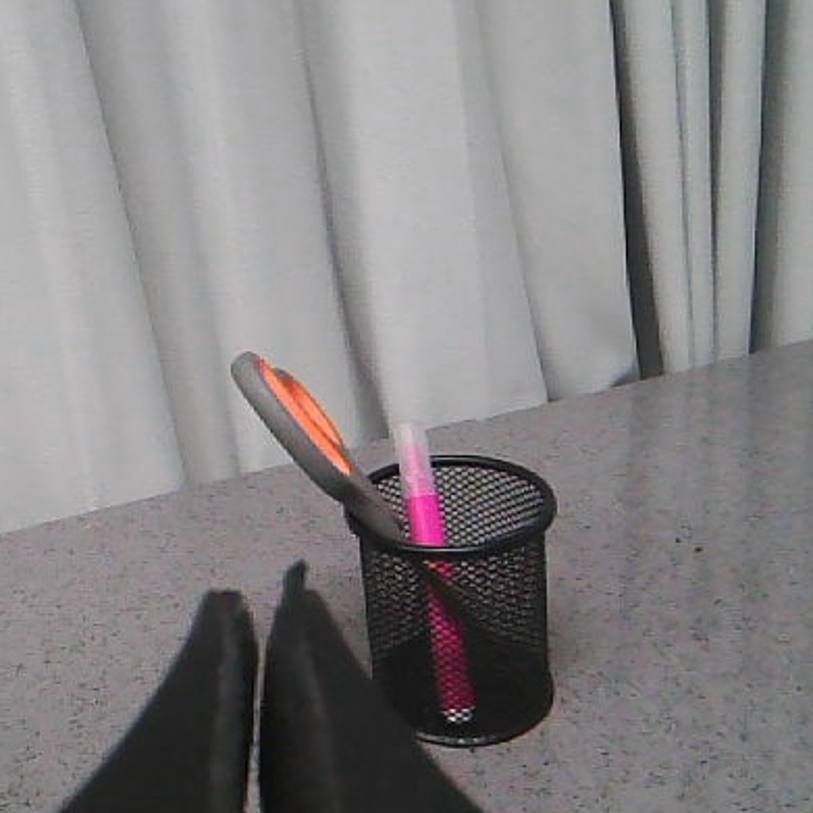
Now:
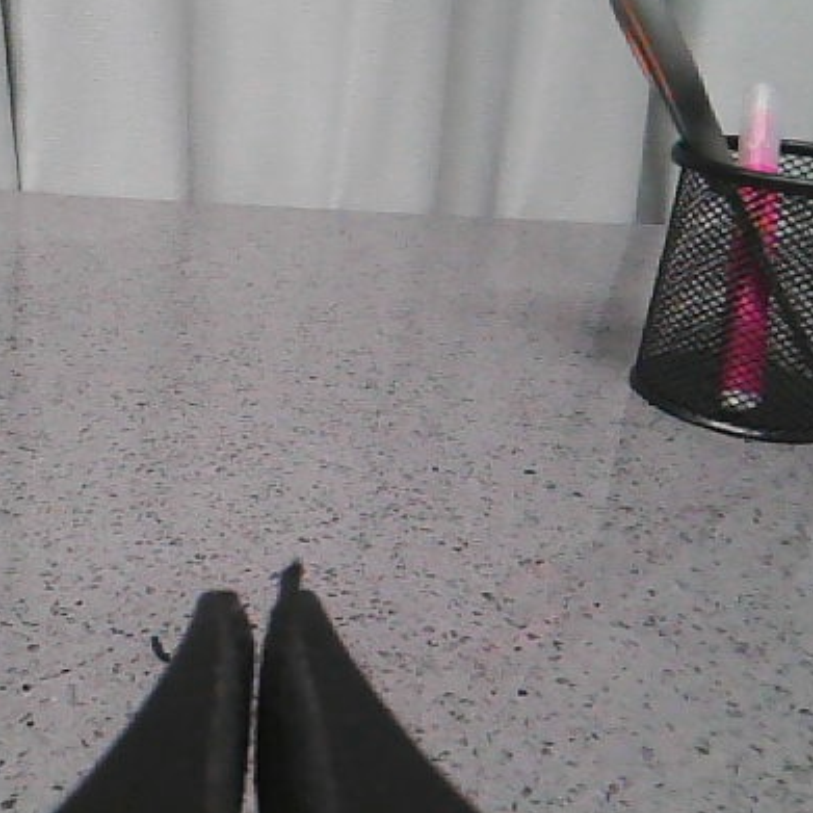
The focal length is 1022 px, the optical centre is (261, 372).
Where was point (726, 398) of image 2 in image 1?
[446, 716]
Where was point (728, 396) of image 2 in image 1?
[447, 714]
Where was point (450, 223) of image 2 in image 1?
[201, 497]
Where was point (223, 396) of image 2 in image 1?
out of view
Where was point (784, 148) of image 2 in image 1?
[439, 465]
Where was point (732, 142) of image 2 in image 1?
[397, 470]
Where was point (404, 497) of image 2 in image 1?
out of view
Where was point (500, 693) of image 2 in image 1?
out of view
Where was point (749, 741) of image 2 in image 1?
out of view
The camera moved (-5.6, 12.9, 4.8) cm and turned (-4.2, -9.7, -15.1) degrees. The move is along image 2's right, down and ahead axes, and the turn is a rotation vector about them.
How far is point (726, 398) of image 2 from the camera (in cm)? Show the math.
In image 1: (446, 716)
Lens distortion: small
Corrected for the turn = (446, 716) rotated by (4.2, 9.7, 15.1) degrees = (534, 706)
Parallax in y = 706 - 398 = 308 px
Pixels from centre = 706 - 372 = 334 px
Depth = (focal length × move down - pixels from centre × move ahead) / parallax = (1022 × 12.9 - 334 × 4.8) / 308 = (13183.8 - 1603.2) / 308 = 11580.6 / 308 = 37.6 cm
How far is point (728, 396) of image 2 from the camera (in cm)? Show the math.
In image 1: (447, 714)
Lens distortion: small
Corrected for the turn = (447, 714) rotated by (4.2, 9.7, 15.1) degrees = (535, 704)
Parallax in y = 704 - 396 = 308 px
Pixels from centre = 704 - 372 = 332 px
Depth = (focal length × move down - pixels from centre × move ahead) / parallax = (1022 × 12.9 - 332 × 4.8) / 308 = (13183.8 - 1593.6) / 308 = 11590.2 / 308 = 37.6 cm
